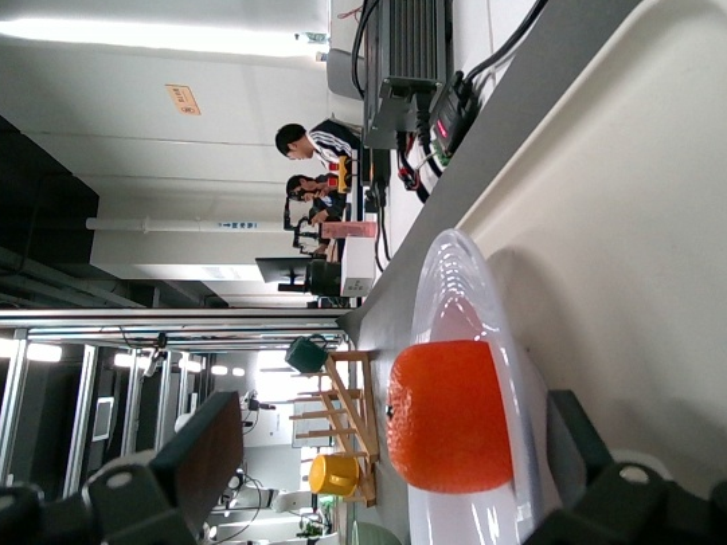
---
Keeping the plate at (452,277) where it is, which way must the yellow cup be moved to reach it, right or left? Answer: right
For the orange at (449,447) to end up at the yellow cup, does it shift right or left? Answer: left
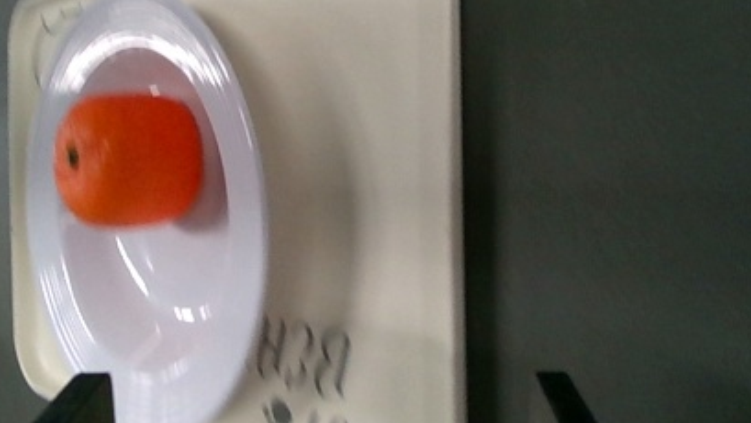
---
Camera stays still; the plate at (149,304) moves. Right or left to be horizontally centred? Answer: right
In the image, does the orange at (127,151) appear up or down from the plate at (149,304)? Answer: up
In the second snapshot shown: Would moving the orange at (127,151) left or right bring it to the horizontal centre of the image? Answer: right
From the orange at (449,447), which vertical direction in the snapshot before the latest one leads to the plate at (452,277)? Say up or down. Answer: up
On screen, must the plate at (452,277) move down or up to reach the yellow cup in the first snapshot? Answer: down
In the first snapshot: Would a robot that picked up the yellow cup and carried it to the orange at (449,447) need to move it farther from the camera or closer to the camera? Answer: closer
